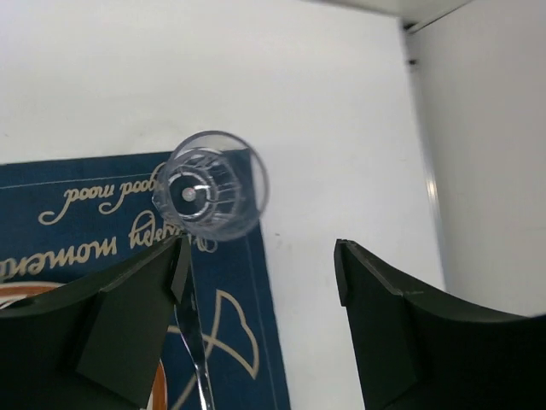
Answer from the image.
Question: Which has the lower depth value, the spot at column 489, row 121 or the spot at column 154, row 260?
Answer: the spot at column 154, row 260

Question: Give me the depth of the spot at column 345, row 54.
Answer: 46.6 cm

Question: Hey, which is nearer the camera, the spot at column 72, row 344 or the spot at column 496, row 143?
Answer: the spot at column 72, row 344

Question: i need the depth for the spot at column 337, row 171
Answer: 43.8 cm

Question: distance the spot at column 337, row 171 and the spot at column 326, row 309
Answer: 17.6 cm

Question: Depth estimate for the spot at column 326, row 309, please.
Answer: 41.1 cm

